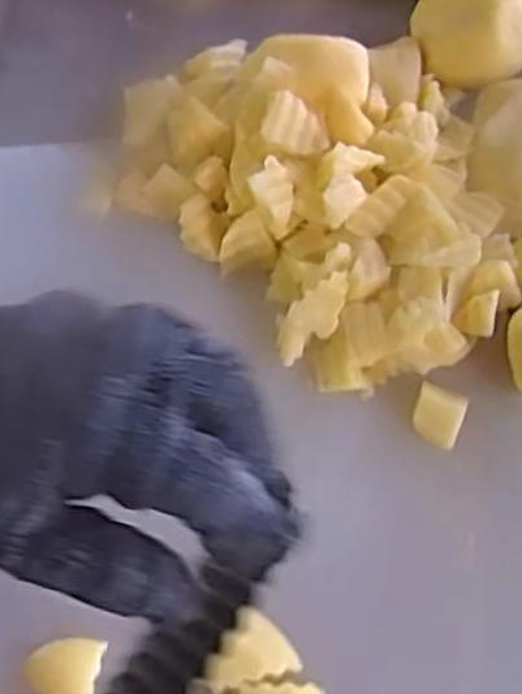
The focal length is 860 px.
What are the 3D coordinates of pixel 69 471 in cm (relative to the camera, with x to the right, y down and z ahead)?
(-5.0, 3.1, 23.1)

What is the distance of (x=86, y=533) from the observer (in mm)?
245

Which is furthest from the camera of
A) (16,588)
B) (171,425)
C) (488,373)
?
(488,373)

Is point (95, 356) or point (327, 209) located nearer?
point (95, 356)

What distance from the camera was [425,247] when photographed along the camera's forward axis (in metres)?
0.39

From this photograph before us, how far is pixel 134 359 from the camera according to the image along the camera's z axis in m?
0.25

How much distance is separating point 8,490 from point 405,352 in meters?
0.21

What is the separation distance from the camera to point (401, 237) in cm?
39.5

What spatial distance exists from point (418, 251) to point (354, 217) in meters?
0.03

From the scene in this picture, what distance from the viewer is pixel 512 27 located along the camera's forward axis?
432 millimetres

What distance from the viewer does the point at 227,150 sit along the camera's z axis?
410 mm

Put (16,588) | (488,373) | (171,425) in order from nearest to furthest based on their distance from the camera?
1. (171,425)
2. (16,588)
3. (488,373)

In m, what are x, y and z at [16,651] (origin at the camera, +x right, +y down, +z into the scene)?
(-0.095, 0.117, 0.357)

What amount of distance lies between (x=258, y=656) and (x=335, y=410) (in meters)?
0.11

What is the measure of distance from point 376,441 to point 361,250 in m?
0.09

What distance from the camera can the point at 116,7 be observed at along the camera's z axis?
1.603ft

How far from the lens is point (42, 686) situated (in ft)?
1.10

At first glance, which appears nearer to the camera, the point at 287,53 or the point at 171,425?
the point at 171,425

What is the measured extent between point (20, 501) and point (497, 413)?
23.0 centimetres

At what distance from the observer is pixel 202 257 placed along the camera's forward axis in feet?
1.36

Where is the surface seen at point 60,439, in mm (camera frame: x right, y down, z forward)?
(-52, 23, 229)

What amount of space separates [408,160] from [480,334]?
0.09m
